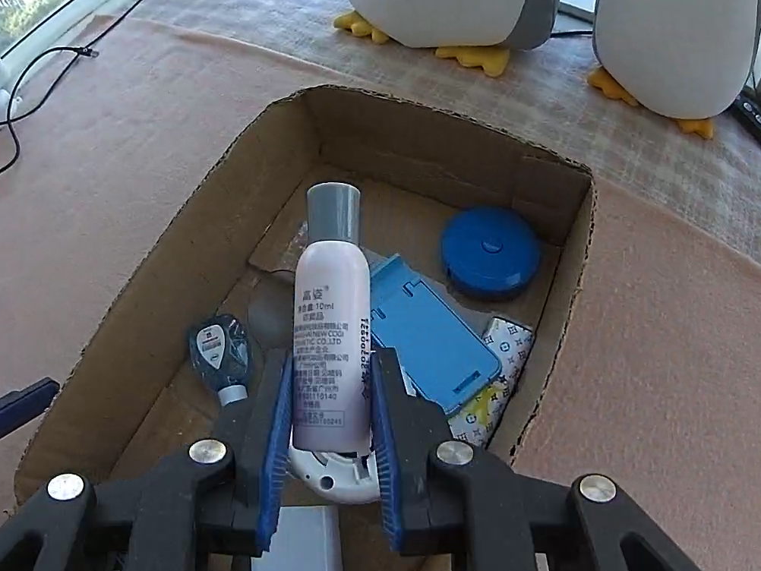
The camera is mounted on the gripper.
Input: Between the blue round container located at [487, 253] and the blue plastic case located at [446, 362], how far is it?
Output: 5.8 centimetres
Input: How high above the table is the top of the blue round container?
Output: 2.1 centimetres
